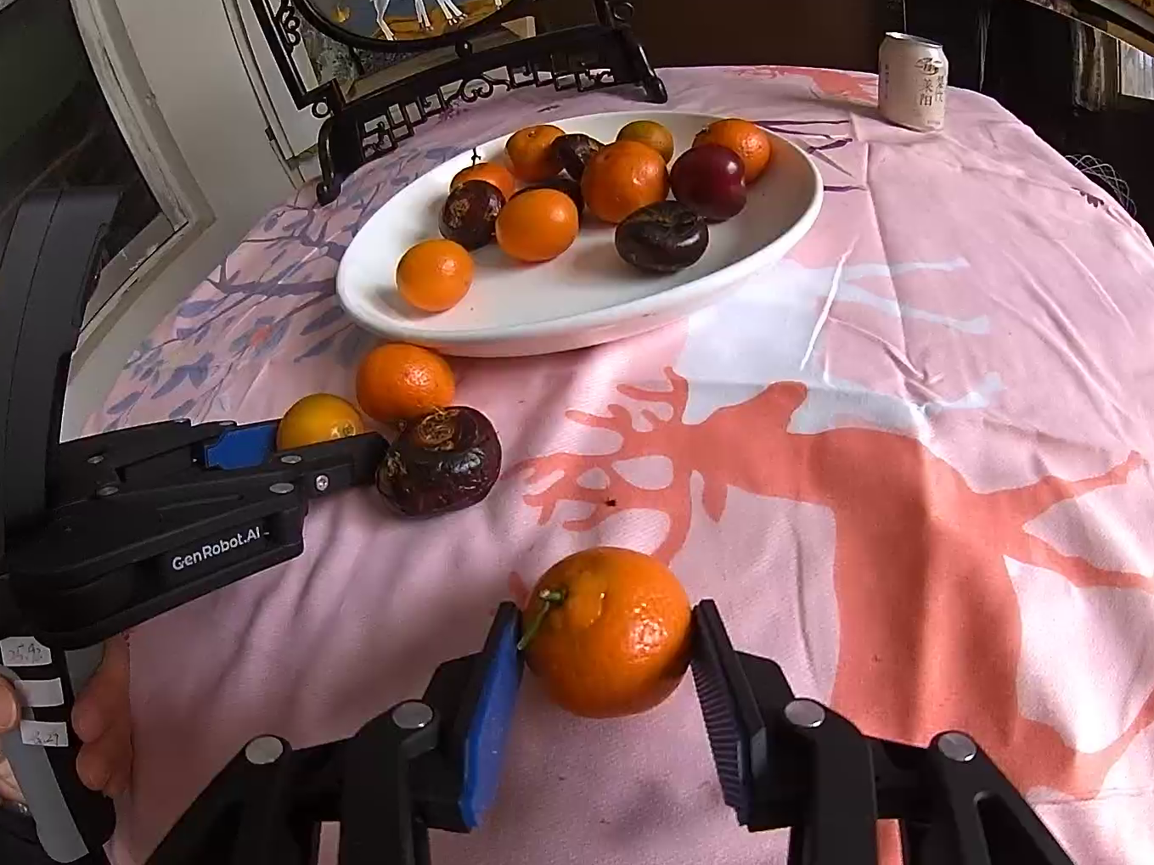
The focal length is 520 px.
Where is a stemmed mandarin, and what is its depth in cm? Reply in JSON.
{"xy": [610, 631], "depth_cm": 10.4}
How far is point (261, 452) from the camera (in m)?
0.17
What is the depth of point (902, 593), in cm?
12.3
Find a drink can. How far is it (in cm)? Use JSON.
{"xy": [914, 83], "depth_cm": 28.5}
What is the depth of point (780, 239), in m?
0.17
